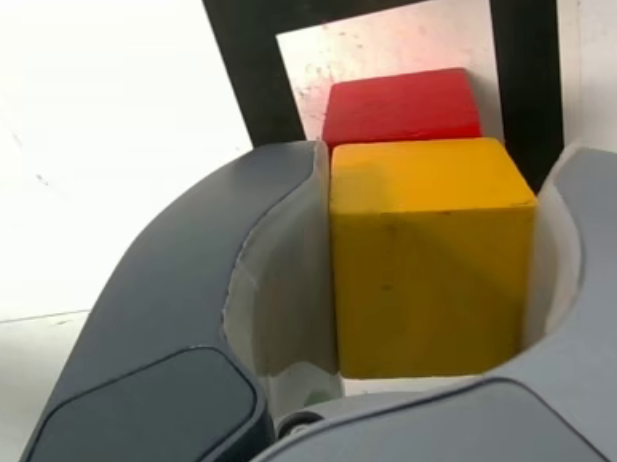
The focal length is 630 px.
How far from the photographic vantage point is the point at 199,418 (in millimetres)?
68

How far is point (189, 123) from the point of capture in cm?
20.2

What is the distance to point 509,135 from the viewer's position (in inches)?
7.62

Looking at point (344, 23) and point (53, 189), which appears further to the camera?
point (53, 189)

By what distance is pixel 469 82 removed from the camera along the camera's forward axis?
0.184 metres

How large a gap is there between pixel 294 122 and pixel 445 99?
0.175 ft

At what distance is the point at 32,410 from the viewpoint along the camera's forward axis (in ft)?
0.982

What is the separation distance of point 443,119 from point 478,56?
3.8 cm

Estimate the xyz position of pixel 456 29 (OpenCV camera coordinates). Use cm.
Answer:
(4.3, -5.8, 17.6)

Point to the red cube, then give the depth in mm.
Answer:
[400,109], 163 mm

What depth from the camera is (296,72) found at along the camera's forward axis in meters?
0.188

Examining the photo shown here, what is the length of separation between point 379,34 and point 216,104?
5.6 cm

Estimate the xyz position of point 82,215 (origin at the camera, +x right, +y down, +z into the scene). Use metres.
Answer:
(-0.082, -0.006, 0.228)

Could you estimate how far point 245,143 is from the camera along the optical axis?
20.4 centimetres

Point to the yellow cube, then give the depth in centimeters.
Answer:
(429, 251), 11.1 centimeters

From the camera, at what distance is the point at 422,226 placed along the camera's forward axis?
109 millimetres

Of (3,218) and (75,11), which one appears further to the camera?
(3,218)

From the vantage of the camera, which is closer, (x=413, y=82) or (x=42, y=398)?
(x=413, y=82)

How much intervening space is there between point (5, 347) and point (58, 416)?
231mm
